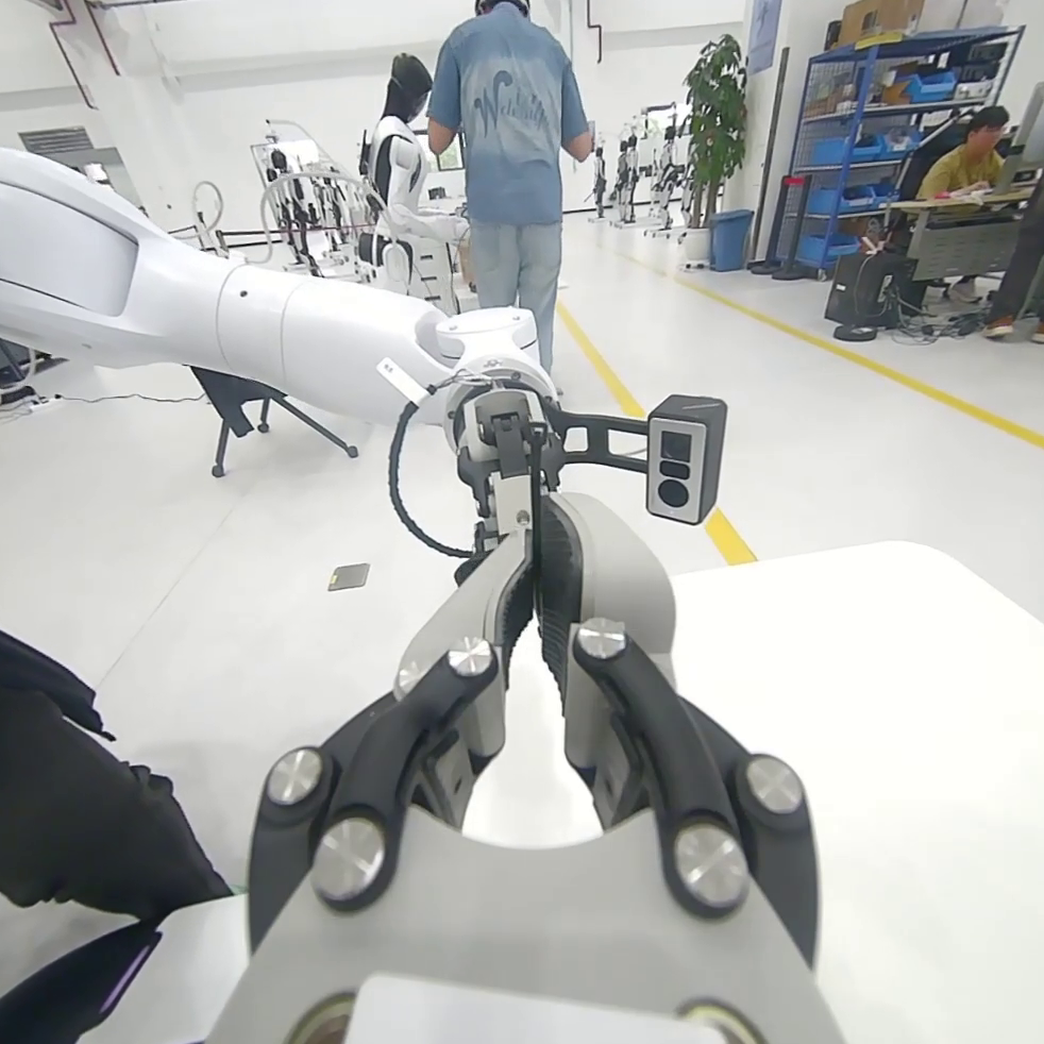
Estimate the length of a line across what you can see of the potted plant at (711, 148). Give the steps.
Physical size ≈ 46.6 cm
Endpoints: (690, 148), (743, 149)
Size in the image = √((743 − 690)² + (149 − 148)²) = 53 px
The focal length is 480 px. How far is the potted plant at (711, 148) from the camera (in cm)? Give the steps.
Distance = focal length × physical size / size in the image = 480 × 46.6 / 53 = 422.0 cm
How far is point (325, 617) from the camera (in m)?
1.477
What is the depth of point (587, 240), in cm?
606.7
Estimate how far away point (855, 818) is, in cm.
34.2
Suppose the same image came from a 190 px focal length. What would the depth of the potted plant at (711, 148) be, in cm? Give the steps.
Distance = focal length × physical size / size in the image = 190 × 46.6 / 53 = 167.1 cm
